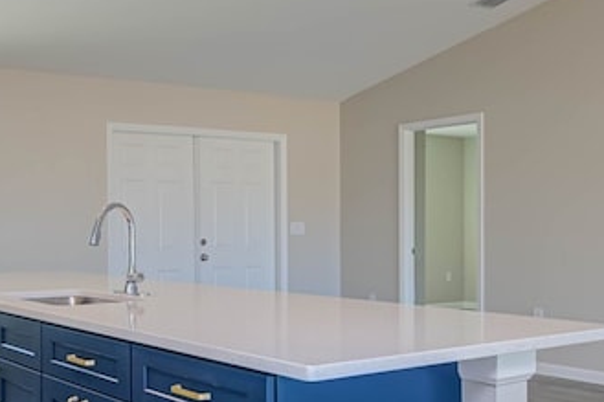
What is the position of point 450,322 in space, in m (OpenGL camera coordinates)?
(0.41, -0.34, -2.25)

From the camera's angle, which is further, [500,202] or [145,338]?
[500,202]

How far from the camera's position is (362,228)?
25.4 ft

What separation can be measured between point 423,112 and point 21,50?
3.49 metres

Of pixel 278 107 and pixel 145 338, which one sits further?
pixel 278 107

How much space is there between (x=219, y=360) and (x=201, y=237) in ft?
17.5

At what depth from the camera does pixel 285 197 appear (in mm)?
7596

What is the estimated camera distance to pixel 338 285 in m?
7.97

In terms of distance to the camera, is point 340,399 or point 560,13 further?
point 560,13

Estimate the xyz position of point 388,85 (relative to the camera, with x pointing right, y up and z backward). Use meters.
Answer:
(0.79, 1.07, -7.45)

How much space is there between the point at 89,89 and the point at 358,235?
3.00 metres

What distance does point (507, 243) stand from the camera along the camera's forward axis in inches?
253

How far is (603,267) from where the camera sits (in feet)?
19.1

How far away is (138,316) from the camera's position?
2.37 m

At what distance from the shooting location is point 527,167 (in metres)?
6.30

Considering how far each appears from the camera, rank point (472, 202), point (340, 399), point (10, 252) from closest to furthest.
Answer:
point (340, 399), point (10, 252), point (472, 202)

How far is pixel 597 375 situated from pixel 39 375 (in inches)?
176

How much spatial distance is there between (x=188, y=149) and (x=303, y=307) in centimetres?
455

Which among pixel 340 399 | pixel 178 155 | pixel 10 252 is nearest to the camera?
pixel 340 399

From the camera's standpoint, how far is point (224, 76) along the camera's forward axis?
6.76 meters

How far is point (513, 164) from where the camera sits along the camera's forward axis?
252 inches

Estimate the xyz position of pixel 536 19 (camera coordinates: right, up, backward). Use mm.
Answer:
(1785, 1389, -6276)

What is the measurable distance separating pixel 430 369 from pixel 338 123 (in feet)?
20.0
